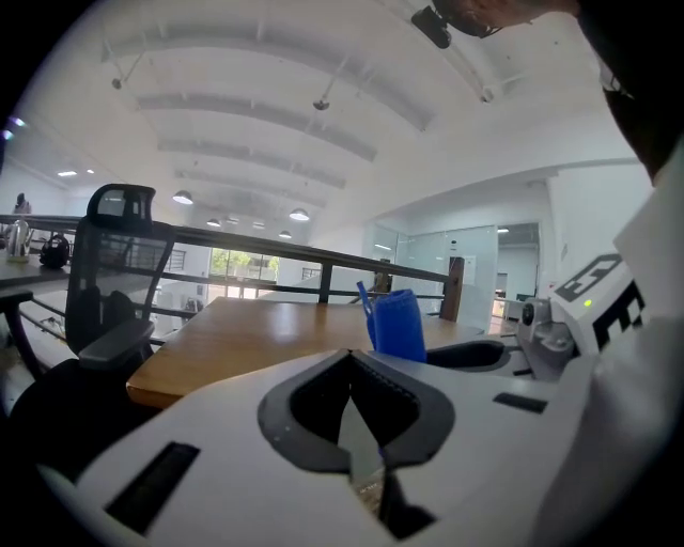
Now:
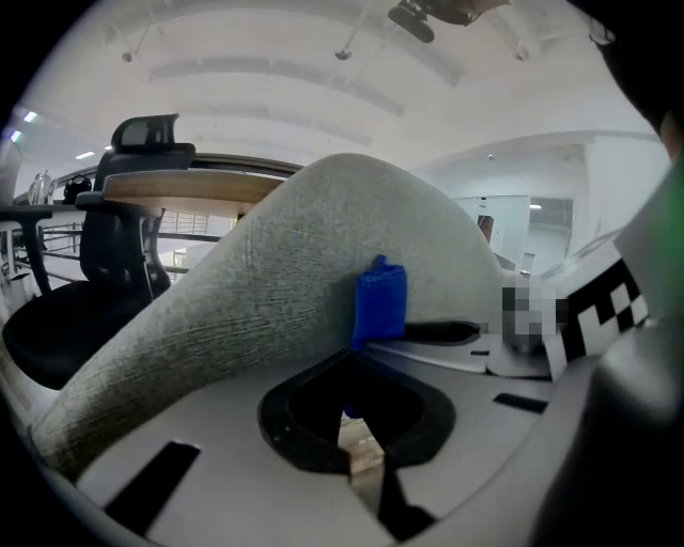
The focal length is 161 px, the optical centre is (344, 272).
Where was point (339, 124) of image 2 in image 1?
[316, 168]
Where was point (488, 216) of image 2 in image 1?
[459, 257]
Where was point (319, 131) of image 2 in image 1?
[297, 174]
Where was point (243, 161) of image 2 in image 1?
[225, 239]
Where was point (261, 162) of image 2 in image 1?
[243, 241]
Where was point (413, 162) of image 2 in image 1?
[386, 206]
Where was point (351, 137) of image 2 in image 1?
[327, 180]
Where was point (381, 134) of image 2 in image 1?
[355, 177]
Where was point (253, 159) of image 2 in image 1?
[235, 238]
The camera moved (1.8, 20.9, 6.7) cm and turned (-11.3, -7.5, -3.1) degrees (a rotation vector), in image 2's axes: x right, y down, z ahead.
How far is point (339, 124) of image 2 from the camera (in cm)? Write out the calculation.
In image 1: (316, 168)
Lens distortion: too large to triangulate
Depth by eye ~ 322.4 cm
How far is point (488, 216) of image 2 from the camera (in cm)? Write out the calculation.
In image 1: (459, 257)
Lens distortion: too large to triangulate
Depth by eye ~ 136.3 cm
